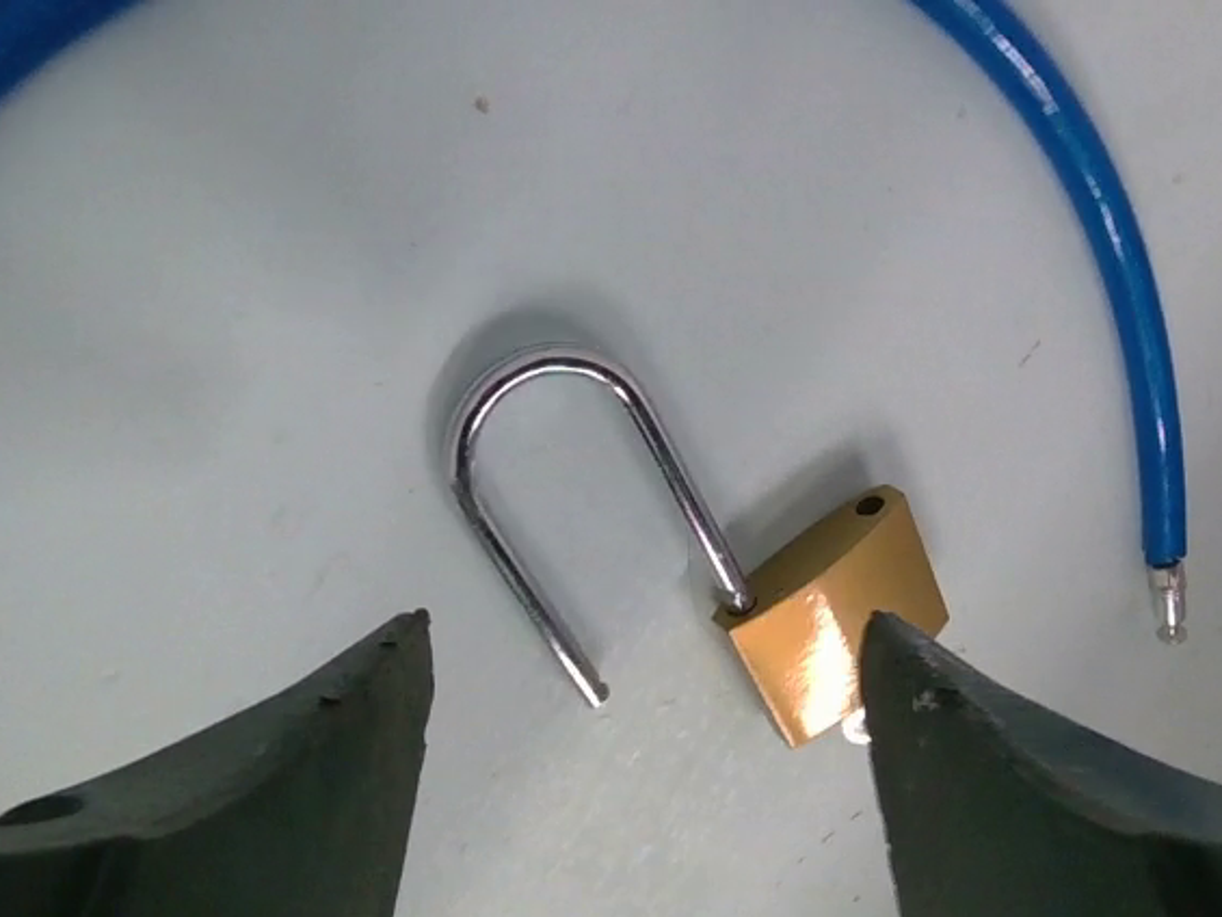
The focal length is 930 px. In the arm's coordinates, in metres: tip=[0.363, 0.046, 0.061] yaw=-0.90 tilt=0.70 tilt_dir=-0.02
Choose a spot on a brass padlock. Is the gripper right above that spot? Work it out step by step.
Brass padlock: pixel (851, 572)
Where the gripper would land: (526, 532)
Offset right in the image ≈ 0.075 m
Offset up in the image ≈ -0.018 m
Image right, in the arm's axes = (cos(yaw), sin(yaw)) = (cos(-0.90), sin(-0.90)) = (0.622, -0.783)
Image up, in the arm's axes = (-sin(yaw), cos(yaw)) = (0.783, 0.622)
Move = offset right × image right + offset up × image up = 0.075 × (0.622, -0.783) + (-0.018) × (0.783, 0.622) = (0.033, -0.070) m
Goal = tip + move = (0.363, 0.046) + (0.033, -0.070) = (0.396, -0.024) m
Distance to move = √(0.033² + (-0.070)²) = 0.077 m
Lined up (within 0.02 m)? 0.077 ≥ 0.02, so no
